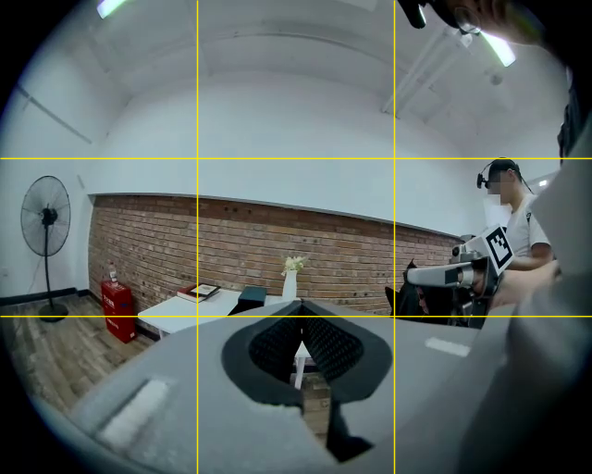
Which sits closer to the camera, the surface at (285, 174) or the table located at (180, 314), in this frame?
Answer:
table located at (180, 314)
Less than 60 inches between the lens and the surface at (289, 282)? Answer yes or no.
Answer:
Yes.
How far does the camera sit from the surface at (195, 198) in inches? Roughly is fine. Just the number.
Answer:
40
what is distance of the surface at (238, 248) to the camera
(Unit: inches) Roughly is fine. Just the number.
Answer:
40
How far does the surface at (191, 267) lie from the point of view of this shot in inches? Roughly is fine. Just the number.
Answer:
38
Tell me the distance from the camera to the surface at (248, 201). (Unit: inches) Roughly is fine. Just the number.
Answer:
38
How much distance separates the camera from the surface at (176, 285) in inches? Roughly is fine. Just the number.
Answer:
37
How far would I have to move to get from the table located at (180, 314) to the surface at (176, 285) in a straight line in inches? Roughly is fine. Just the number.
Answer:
25
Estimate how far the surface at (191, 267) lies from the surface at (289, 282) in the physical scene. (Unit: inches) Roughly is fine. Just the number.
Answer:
32
